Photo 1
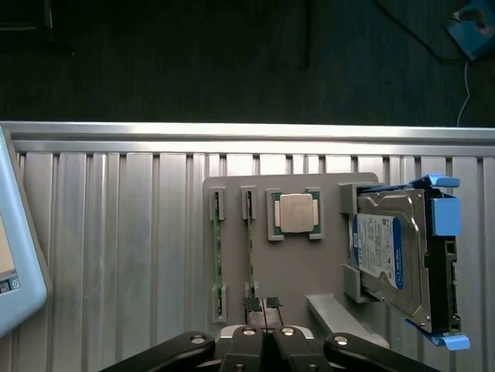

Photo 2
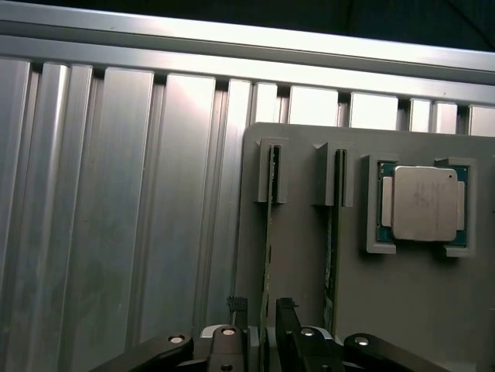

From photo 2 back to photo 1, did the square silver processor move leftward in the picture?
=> Yes
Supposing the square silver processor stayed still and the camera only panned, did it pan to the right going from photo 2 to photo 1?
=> Yes
